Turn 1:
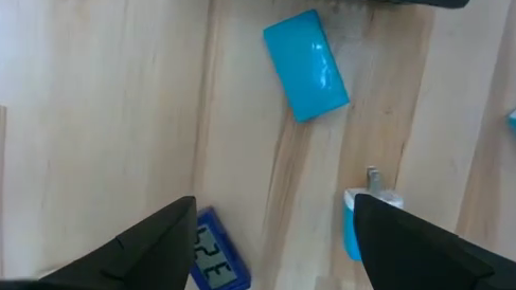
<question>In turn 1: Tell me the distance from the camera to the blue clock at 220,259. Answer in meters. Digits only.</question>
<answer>0.235</answer>
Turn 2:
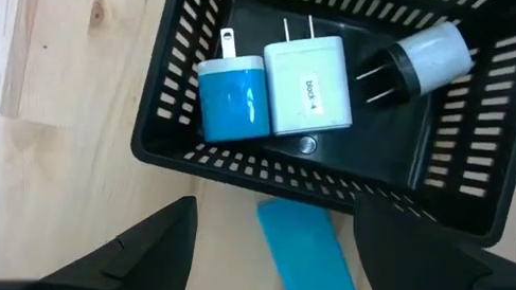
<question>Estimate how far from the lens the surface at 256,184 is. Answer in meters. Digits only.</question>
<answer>0.139</answer>
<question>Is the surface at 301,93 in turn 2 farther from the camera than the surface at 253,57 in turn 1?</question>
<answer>No</answer>
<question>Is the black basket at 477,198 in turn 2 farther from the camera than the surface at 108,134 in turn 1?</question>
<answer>No</answer>
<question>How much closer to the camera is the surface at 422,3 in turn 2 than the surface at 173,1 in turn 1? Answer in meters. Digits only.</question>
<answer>0.060</answer>
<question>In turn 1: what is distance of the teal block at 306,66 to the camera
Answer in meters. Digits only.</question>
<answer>0.212</answer>
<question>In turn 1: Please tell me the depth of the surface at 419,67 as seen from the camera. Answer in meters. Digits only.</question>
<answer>0.225</answer>
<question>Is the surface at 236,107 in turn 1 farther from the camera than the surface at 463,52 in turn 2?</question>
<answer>Yes</answer>
